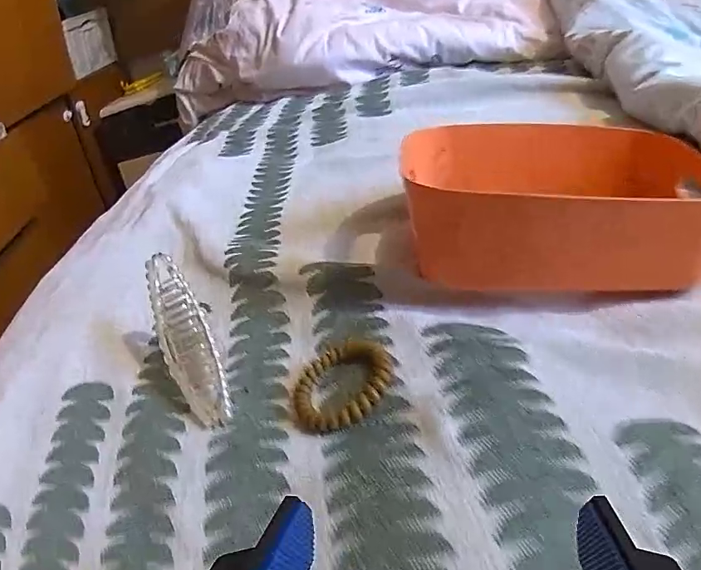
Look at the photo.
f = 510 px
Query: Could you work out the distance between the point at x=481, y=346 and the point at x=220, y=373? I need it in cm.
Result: About 14.8 centimeters apart.
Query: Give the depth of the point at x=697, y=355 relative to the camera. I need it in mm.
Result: The depth is 227 millimeters.
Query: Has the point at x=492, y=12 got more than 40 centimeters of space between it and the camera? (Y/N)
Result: Y
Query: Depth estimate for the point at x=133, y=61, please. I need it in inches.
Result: Estimated at 66.6 inches.
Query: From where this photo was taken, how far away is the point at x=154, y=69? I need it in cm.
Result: About 169.7 centimeters from the camera.
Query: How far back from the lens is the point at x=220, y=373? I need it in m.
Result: That's 0.289 meters.
